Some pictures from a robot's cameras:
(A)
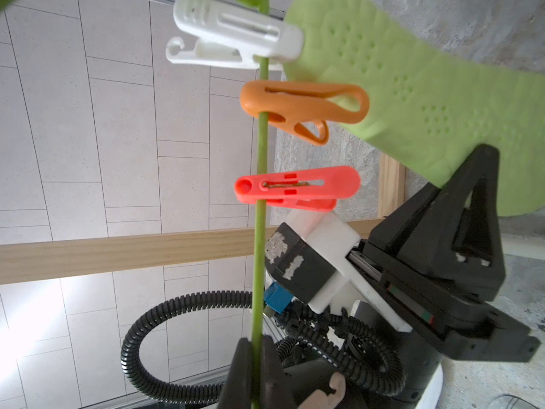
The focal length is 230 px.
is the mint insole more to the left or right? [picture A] Right.
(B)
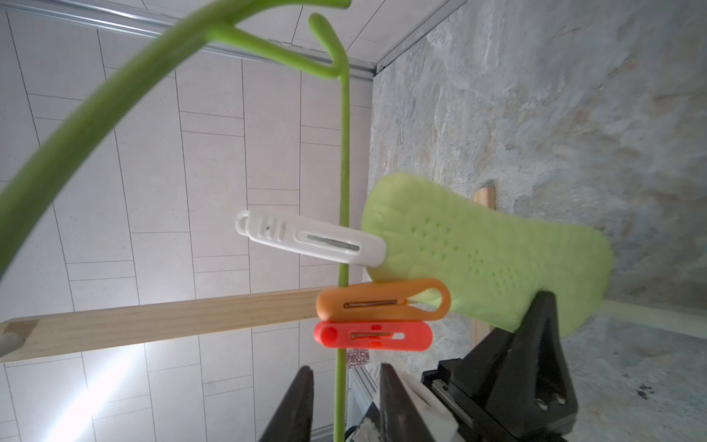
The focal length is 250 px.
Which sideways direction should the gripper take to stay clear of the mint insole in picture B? Left.
